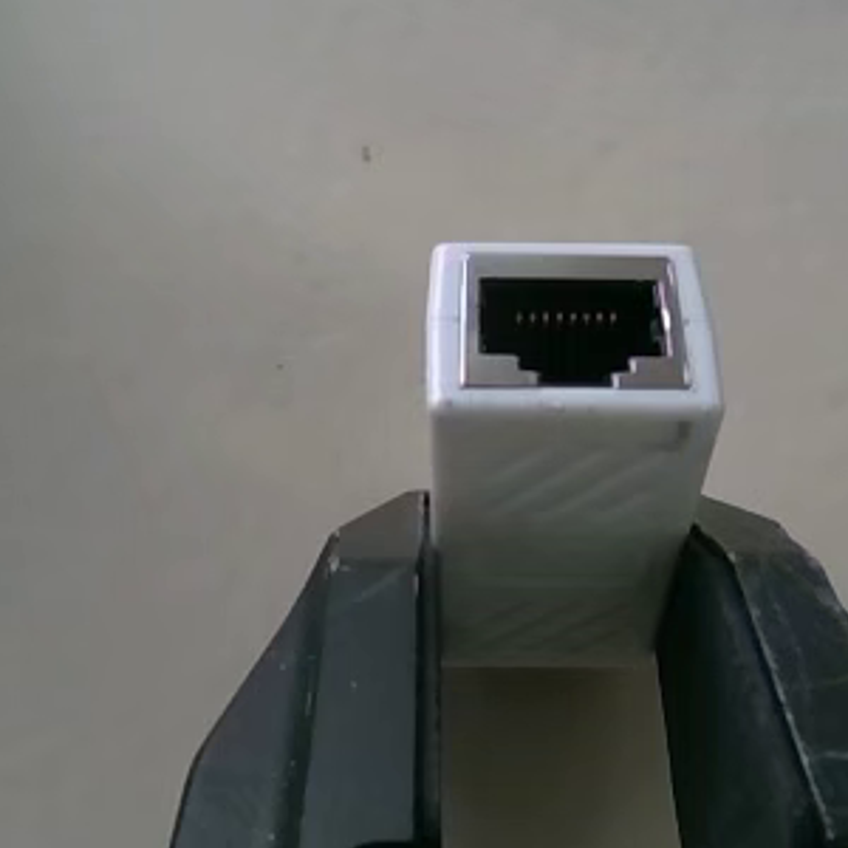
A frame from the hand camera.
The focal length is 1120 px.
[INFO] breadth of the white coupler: 2 centimeters
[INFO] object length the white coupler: 4 centimeters
